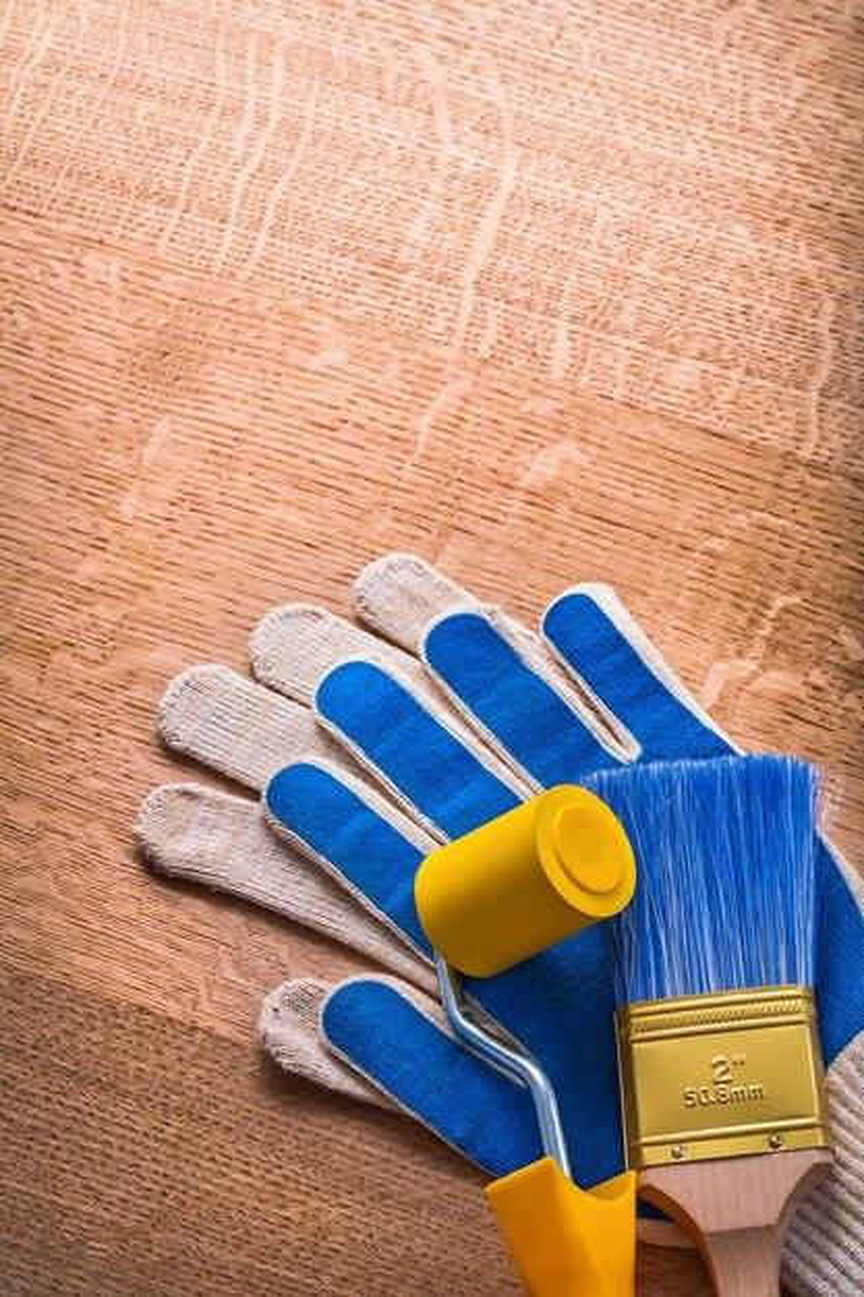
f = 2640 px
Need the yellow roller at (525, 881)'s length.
5.6 centimetres
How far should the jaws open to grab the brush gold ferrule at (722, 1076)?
5.0 centimetres
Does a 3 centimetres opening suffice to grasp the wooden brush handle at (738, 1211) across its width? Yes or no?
no
